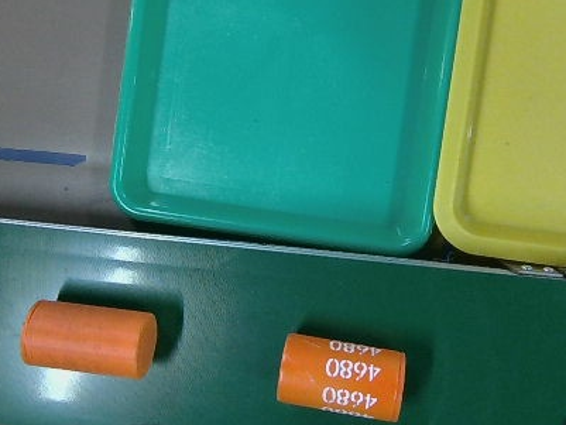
> Any idea how far the surface at (130,211) is from the surface at (244,133), in m? A rough figure will do.
Around 0.11 m
> Given 0.4 m, is the surface at (61,393) nearer the camera than that?
No
> distance camera the surface at (130,211)
Give it in m. A rough figure will do.
Around 0.52 m
> Depth-wise, which is further back, the surface at (501,367) or the surface at (106,3)?
The surface at (106,3)
> Identify whichever of the surface at (244,133) and the surface at (113,346) lies farther from the camera.
The surface at (244,133)
> How far into the scene is the surface at (177,292), counting from the camera, in m? A rough figure will do.
Around 0.47 m
> I'd like to know the distance between the surface at (113,346) and the surface at (501,367). Give it in m. A rough figure will do.
Around 0.26 m
